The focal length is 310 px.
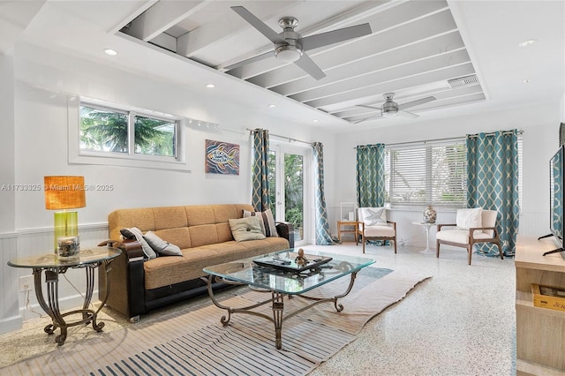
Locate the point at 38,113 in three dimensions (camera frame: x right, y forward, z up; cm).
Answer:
(-233, 298, 71)

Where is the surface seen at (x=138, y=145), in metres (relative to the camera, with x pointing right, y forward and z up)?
(-1.77, 3.84, 0.53)

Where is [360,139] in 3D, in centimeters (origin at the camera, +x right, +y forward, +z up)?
(176, 702, 108)

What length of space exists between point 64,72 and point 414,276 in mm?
4630

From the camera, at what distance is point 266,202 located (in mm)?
5086

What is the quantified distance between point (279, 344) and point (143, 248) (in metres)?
1.59

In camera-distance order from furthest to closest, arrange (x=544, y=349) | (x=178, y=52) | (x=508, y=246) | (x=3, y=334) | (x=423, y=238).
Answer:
(x=423, y=238) → (x=508, y=246) → (x=178, y=52) → (x=3, y=334) → (x=544, y=349)

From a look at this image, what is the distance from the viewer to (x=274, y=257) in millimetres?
3094

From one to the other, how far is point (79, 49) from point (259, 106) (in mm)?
2561

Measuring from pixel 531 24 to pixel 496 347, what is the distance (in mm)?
2592

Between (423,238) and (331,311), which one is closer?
(331,311)

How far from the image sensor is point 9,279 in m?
2.62

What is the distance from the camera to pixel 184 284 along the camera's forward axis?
3072 mm

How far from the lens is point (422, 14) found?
251 cm

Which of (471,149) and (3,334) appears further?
(471,149)

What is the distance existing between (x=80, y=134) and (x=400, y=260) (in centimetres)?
472

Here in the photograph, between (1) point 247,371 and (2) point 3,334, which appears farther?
(2) point 3,334

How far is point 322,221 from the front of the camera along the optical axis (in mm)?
6523

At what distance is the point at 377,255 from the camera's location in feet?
17.9

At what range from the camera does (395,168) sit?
6602 mm

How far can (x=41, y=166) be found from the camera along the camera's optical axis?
2986 mm

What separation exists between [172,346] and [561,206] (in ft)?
9.30

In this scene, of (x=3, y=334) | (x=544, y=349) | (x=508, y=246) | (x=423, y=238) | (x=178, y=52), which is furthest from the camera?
(x=423, y=238)
